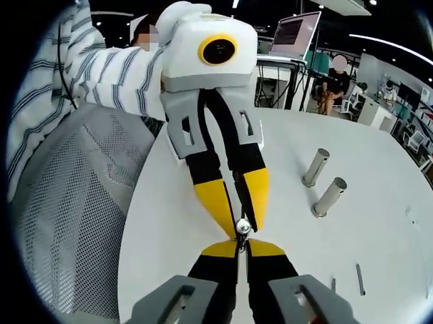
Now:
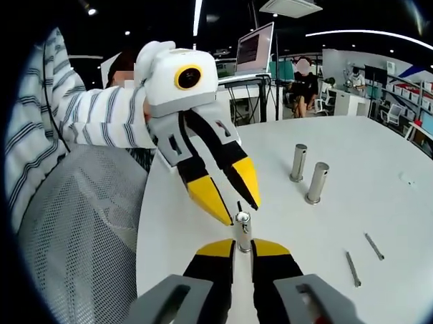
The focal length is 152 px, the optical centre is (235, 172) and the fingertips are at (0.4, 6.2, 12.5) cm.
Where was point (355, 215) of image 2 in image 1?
[354, 241]
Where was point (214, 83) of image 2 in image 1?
[249, 64]
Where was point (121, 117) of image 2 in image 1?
[135, 82]
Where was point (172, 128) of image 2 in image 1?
[188, 108]
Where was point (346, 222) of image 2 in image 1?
[344, 246]
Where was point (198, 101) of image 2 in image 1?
[225, 82]
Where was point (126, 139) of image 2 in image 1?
[137, 106]
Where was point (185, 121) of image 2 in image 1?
[205, 102]
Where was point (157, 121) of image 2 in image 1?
[171, 97]
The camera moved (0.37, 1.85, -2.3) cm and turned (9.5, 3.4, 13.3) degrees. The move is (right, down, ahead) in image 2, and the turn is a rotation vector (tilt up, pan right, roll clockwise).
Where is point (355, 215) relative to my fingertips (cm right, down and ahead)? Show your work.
Match in image 1: (354, 241)
Lens distortion: large, but it has little effect on this depth
Without the rotation = (354, 241) rotated by (-9.5, -3.4, -13.3) degrees = (364, 239)
Shift in y = 239 - 215 = 24 px
Pixels from centre = 239 - 172 = 67 px
Depth = (focal length * move down - pixels from centre * move ahead) / shift = (152 * 1.85 - 67 * (-2.3)) / 24 = (281.2 - (-154.1)) / 24 = 435.3 / 24 = 18.1 cm
Right of the camera ~ 19.3 cm
Down from the camera ~ 6.9 cm
From the fingertips = (right, down, depth) - fingertips = (19.3, 6.9, 18.1) - (0.4, 6.2, 12.5) = (18.9, 0.7, 5.6) cm
Is that point where the fingertips would close? no
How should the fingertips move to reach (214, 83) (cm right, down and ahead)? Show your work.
Match in image 1: (249, 64)
Lens distortion: too large to triangulate
Depth by eye ~ 13.6 cm
Right of the camera ~ -2.2 cm
Down from the camera ~ -9.2 cm
From the fingertips = (right, down, depth) - fingertips = (-2.2, -9.2, 13.6) - (0.4, 6.2, 12.5) = (-2.6, -15.4, 1.1) cm
Is that point where the fingertips would close? no
